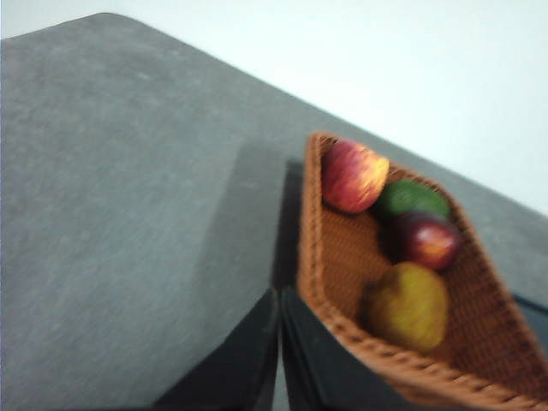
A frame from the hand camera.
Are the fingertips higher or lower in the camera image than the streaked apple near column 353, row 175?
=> lower
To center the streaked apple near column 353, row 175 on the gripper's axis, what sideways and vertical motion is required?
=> 7.1 cm right and 3.6 cm down
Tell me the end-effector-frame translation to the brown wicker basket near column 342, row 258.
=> 5.7 cm right, 10.0 cm down and 21.5 cm forward
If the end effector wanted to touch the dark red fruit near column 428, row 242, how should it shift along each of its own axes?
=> 13.5 cm right, 8.6 cm down and 21.9 cm forward
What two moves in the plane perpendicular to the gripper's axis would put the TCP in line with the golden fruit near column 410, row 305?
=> 9.0 cm right and 9.0 cm down
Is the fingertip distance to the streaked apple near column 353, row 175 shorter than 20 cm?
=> no
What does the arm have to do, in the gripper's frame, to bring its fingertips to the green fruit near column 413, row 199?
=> 13.9 cm right, 6.8 cm down and 28.4 cm forward
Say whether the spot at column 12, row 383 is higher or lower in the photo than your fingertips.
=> lower
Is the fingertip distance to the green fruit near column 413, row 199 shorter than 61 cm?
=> yes
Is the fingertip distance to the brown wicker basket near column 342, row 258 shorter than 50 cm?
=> yes
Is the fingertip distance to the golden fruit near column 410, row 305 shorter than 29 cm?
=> yes
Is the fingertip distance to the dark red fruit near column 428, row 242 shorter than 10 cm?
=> no
